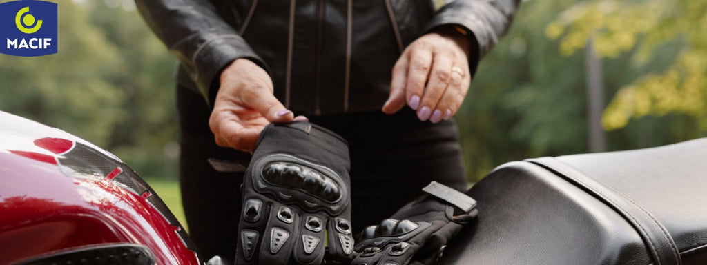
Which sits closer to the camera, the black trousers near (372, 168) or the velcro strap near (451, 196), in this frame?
The velcro strap
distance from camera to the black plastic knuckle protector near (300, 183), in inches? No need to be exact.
38 in
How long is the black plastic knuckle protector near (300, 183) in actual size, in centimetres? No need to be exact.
9 cm
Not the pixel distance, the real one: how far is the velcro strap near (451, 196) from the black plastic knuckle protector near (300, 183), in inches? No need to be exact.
7 in
